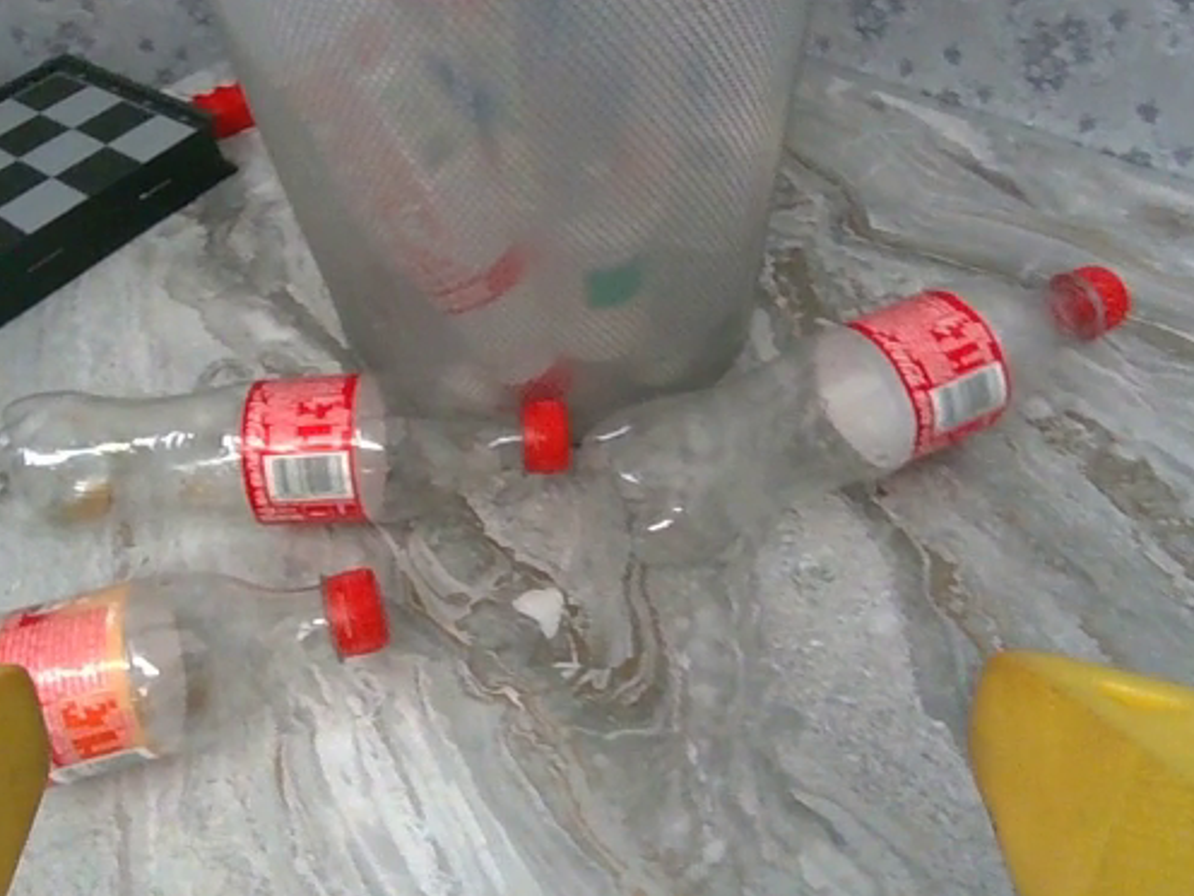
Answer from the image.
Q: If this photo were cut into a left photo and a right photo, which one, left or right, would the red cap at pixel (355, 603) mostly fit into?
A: Left
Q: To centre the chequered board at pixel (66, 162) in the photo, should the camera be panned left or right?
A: Left
